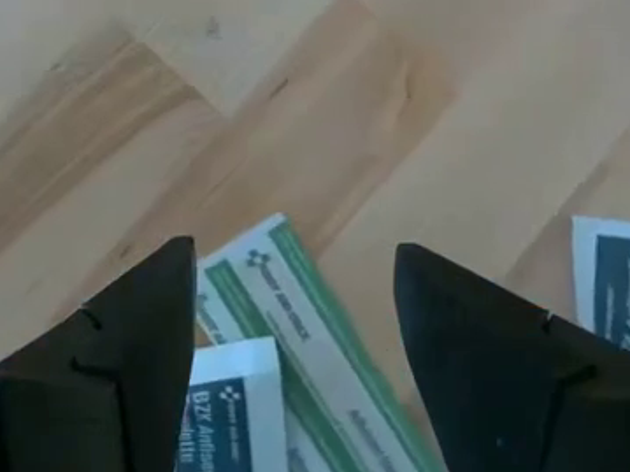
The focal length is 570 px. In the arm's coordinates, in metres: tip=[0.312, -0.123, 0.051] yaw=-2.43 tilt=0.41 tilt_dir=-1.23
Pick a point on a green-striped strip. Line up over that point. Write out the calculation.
Green-striped strip: pixel (288, 311)
Where the gripper would land: (263, 243)
Offset right in the picture ~ 0.007 m
Offset up in the picture ~ -0.018 m
Picture right, in the arm's axes = (cos(yaw), sin(yaw)) = (cos(-2.43), sin(-2.43)) = (-0.757, -0.653)
Picture up, in the arm's axes = (-sin(yaw), cos(yaw)) = (0.653, -0.757)
Move = offset right * picture right + offset up * picture up = 0.007 * (-0.757, -0.653) + (-0.018) * (0.653, -0.757) = (-0.017, 0.009) m
Target = tip + move = (0.312, -0.123) + (-0.017, 0.009) = (0.295, -0.114) m
Distance to move = sqrt((-0.017)**2 + 0.009**2) = 0.019 m
Already lined up (within 0.02 m)? 0.019 < 0.02, so yes
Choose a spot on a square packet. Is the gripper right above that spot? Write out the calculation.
Square packet: pixel (237, 416)
Where the gripper would land: (263, 243)
Offset right in the picture ~ -0.007 m
Offset up in the picture ~ -0.044 m
Picture right, in the arm's axes = (cos(yaw), sin(yaw)) = (cos(-2.43), sin(-2.43)) = (-0.757, -0.653)
Picture up, in the arm's axes = (-sin(yaw), cos(yaw)) = (0.653, -0.757)
Move = offset right * picture right + offset up * picture up = -0.007 * (-0.757, -0.653) + (-0.044) * (0.653, -0.757) = (-0.023, 0.038) m
Target = tip + move = (0.312, -0.123) + (-0.023, 0.038) = (0.289, -0.085) m
Distance to move = sqrt((-0.023)**2 + 0.038**2) = 0.044 m
Lined up (within 0.02 m)? 0.044 >= 0.02, so no
